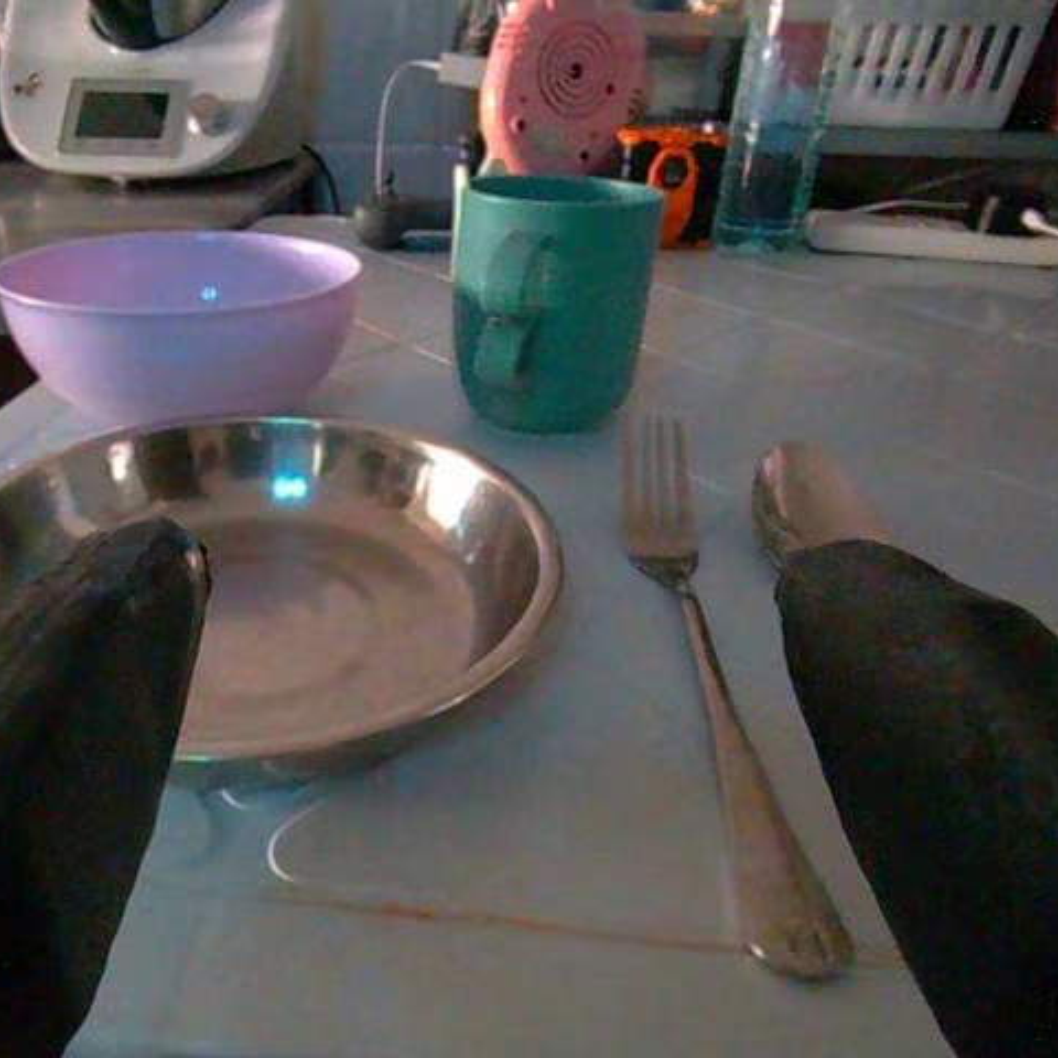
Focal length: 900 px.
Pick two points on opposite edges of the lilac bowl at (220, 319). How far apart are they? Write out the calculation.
Physical size ≈ 12.5 cm
Opposite edges: (14, 338), (357, 308)
Size in pixels = sqrt((357 - 14)^2 + (338 - 308)^2) = 344 px
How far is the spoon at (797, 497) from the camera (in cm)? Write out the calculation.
Physical size ≈ 3.5 cm
Opposite edges: (754, 505), (857, 488)
Size in pixels = sqrt((857 - 754)^2 + (505 - 488)^2) = 104 px
Distance = focal length * physical size / size in pixels = 900 * 3.5 / 104 = 30.3 cm
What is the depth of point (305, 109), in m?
0.968
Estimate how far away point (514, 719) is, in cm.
21.6
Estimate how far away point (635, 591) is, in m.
0.264
